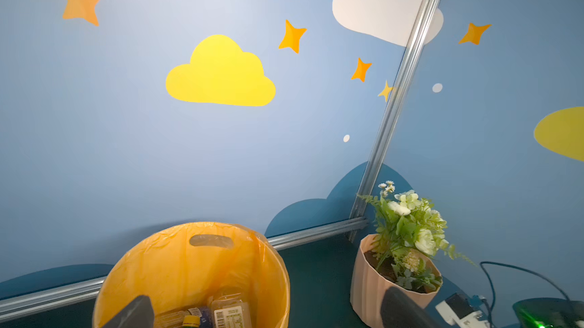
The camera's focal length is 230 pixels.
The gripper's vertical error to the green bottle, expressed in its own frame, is 0.33 meters down.
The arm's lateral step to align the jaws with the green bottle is 0.13 meters to the left.
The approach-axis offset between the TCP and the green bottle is 0.20 meters.
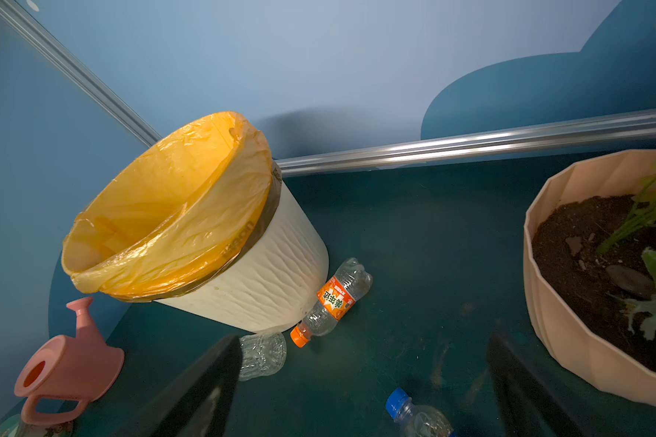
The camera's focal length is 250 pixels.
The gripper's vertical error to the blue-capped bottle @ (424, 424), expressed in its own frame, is 0.25 meters down.
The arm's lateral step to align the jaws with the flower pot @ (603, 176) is 0.27 meters to the right.
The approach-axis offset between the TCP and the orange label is 0.23 meters.
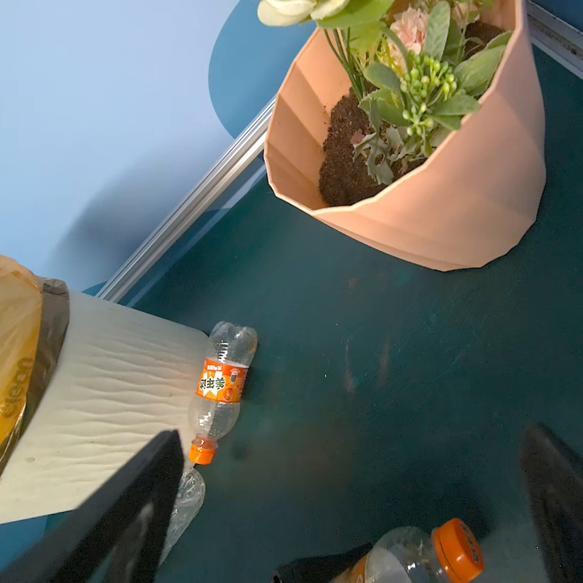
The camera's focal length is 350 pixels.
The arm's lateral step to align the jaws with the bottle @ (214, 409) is 0.15 meters to the left.
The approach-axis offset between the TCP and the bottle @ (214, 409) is 0.24 meters.
